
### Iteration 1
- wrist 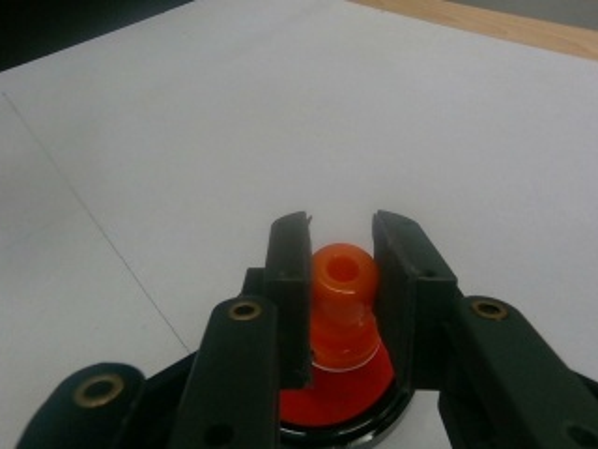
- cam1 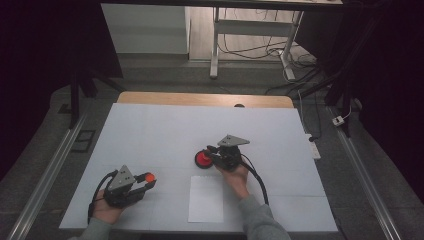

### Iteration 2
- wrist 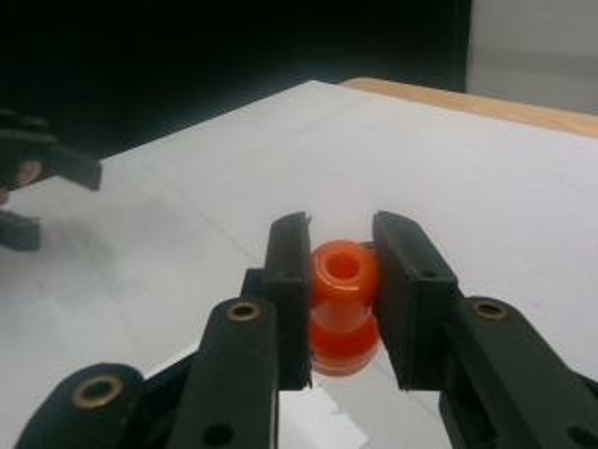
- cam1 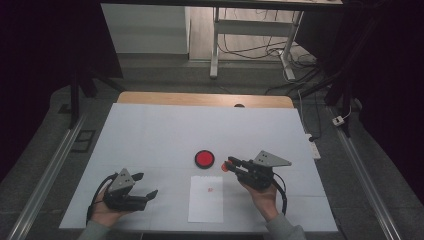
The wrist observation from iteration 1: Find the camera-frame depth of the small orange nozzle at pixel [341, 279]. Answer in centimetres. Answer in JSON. {"answer_cm": 9.5}
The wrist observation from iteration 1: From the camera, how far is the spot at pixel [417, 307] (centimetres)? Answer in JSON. {"answer_cm": 7.3}
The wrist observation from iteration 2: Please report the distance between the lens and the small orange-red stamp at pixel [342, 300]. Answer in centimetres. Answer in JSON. {"answer_cm": 9.0}
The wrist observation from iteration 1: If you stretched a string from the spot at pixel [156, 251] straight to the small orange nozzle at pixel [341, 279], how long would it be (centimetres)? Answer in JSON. {"answer_cm": 12.1}
